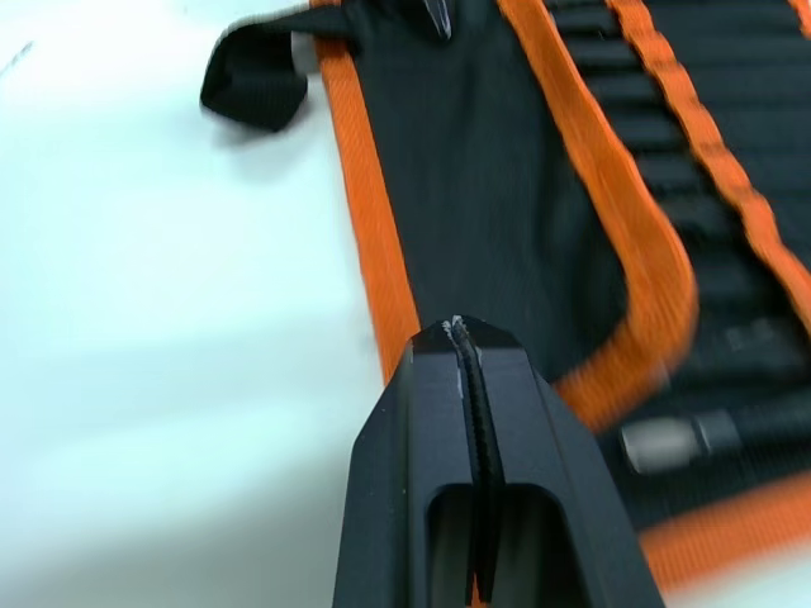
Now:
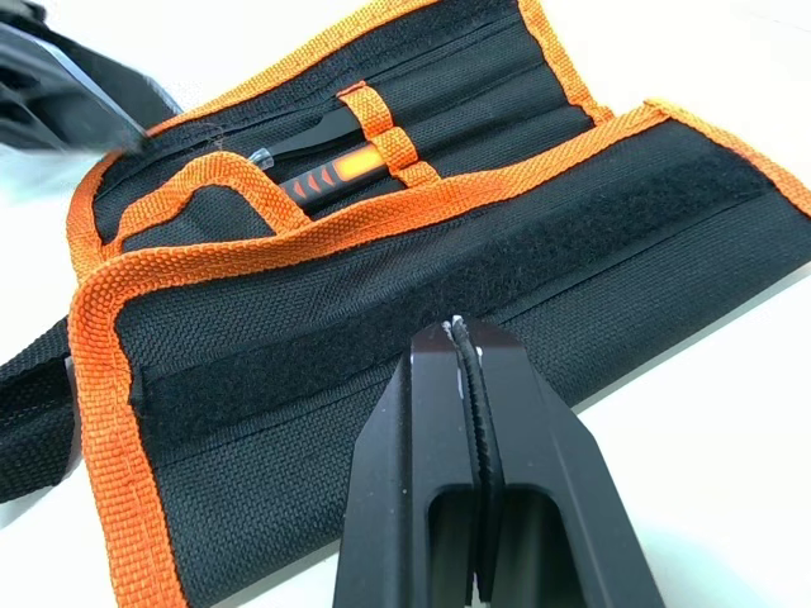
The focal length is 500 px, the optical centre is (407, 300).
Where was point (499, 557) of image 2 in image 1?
on the gripper
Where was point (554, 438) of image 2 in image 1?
on the gripper
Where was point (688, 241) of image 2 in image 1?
out of view
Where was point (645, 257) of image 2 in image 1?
out of view
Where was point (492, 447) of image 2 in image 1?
on the gripper
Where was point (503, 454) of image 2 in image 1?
on the gripper
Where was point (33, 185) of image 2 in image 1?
out of view
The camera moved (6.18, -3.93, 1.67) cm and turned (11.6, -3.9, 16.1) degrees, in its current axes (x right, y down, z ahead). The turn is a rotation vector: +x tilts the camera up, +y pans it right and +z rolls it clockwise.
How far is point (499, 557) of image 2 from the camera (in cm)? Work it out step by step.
Same point in image 1: it moves with the camera, so can't triangulate
Estimated depth ≈ 6.3 cm
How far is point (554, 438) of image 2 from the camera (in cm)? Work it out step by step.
Same point in image 1: it moves with the camera, so can't triangulate
Estimated depth ≈ 6.4 cm
